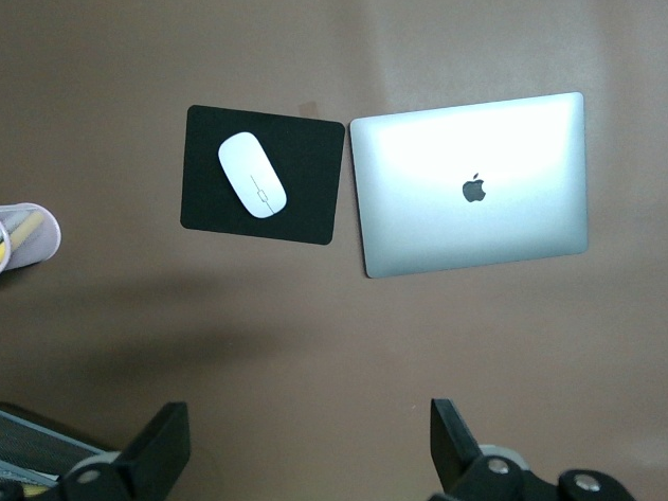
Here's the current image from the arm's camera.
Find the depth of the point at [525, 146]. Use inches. approx. 20.9 in
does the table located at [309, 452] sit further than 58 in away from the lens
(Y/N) N
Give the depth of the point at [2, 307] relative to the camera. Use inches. approx. 22.5 in
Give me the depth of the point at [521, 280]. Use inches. approx. 22.1 in
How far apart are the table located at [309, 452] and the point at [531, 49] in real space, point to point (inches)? approx. 24.9 in
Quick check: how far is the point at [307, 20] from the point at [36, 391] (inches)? approx. 25.1 in
